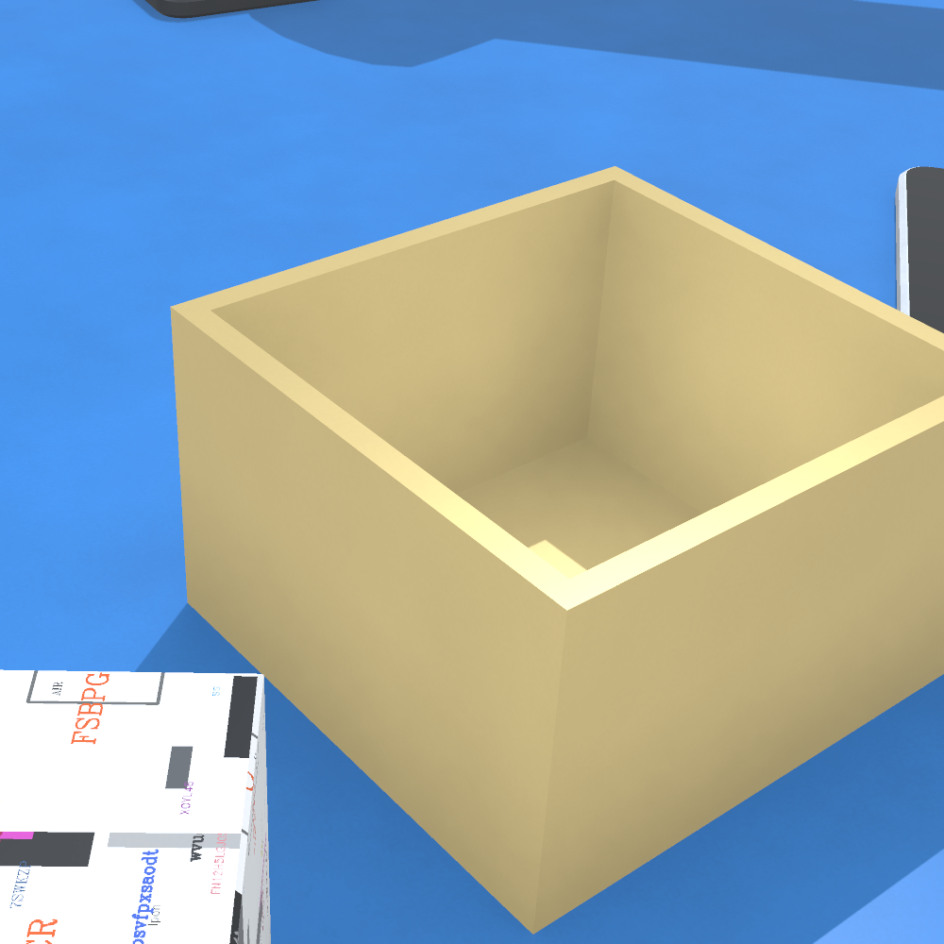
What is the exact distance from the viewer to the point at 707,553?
258mm

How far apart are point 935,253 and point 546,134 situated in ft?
0.457

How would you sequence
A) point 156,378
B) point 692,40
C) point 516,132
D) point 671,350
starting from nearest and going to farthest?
1. point 671,350
2. point 156,378
3. point 516,132
4. point 692,40

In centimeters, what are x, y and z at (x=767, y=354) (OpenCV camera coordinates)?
(6.0, -2.4, 34.4)

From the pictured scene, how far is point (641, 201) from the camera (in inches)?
14.08

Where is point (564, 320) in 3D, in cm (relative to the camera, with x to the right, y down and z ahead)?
(2.0, -3.3, 37.4)

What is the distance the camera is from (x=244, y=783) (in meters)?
0.222

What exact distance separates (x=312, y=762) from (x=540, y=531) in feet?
0.271

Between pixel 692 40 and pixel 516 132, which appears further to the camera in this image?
pixel 692 40

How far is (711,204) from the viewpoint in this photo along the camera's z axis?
51.5 centimetres

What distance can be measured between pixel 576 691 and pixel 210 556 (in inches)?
4.05

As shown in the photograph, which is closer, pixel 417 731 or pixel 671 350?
pixel 417 731

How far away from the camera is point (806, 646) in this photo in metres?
0.295

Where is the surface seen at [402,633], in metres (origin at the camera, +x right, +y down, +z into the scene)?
(-0.011, 0.027, 0.280)

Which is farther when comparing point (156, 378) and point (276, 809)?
point (156, 378)

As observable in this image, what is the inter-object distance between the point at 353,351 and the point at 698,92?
294 mm

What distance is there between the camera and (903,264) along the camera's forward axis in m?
0.472

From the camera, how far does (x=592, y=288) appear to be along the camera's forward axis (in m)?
0.374

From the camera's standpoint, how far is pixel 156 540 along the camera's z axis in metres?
0.363

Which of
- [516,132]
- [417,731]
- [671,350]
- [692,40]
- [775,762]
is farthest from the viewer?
[692,40]

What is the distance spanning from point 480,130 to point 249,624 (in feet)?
0.888

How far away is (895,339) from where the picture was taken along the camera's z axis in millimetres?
316

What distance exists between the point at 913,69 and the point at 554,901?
43.0 centimetres
